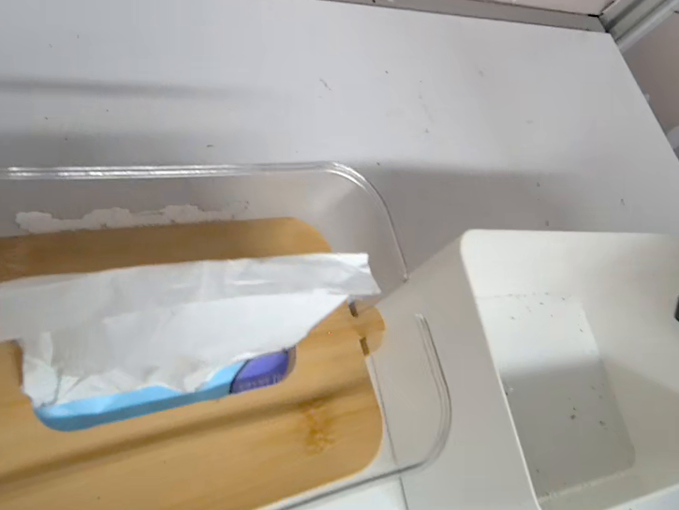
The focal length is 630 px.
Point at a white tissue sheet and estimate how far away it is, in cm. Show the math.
Position in the image: (125, 328)
Edges: (18, 343), (331, 311)
Size in pixels = sqrt((331 - 18)**2 + (343 - 311)**2) = 315 px
Actual size ~ 10.3 cm
Depth = focal length * actual size / size in pixels = 630 * 10.3 / 315 = 20.6 cm
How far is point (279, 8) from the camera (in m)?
0.466
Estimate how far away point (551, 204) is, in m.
0.524
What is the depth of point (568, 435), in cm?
41.8
